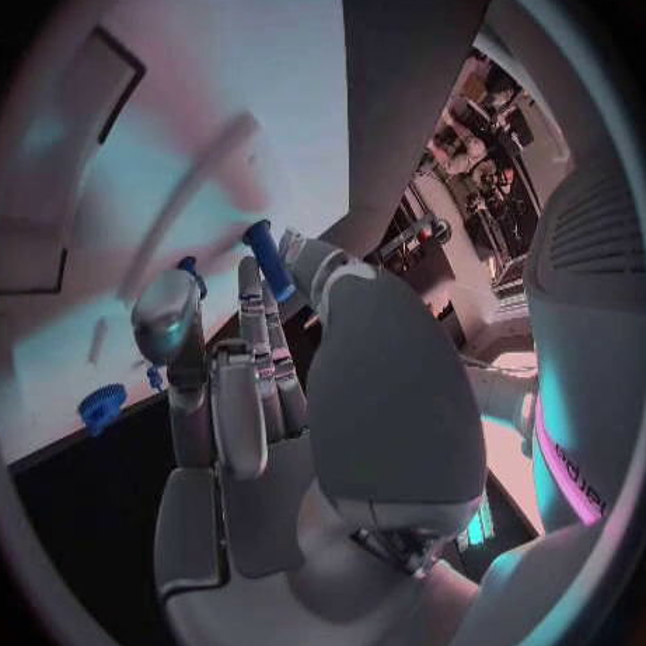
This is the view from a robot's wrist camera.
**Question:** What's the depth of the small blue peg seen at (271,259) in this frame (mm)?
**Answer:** 114 millimeters.

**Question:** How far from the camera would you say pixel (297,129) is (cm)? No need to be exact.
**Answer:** 8 centimeters.

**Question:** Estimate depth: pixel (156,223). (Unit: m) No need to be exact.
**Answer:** 0.06 meters.

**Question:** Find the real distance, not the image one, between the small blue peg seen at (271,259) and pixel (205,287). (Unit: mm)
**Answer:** 43 millimeters.

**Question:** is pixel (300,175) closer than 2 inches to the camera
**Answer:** No.

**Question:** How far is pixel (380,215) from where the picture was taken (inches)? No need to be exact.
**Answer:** 13 inches.

